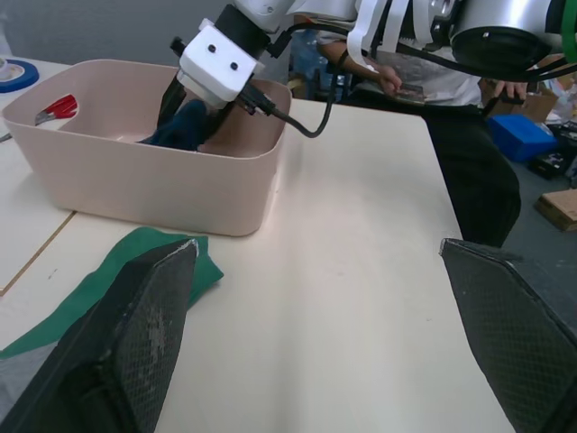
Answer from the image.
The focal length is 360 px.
I need to know: is the spot at pixel (137, 370) over 4 cm from the camera?
Yes
Which sits further from the lens, the spot at pixel (364, 36) or the spot at pixel (398, 165)?
The spot at pixel (398, 165)
What's the z-distance of the spot at pixel (52, 274) from the camera?
29.0 cm
Work out whether the spot at pixel (337, 247) or the spot at pixel (268, 161) is the more distant one.
The spot at pixel (337, 247)
